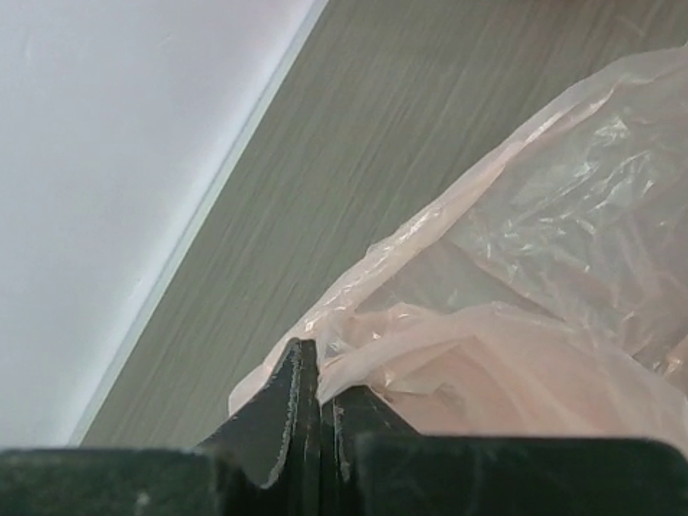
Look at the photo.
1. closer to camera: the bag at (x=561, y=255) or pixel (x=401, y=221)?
bag at (x=561, y=255)
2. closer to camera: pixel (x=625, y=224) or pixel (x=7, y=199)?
pixel (x=625, y=224)
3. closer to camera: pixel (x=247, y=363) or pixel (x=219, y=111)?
pixel (x=247, y=363)
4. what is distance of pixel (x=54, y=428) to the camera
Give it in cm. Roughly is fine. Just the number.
60
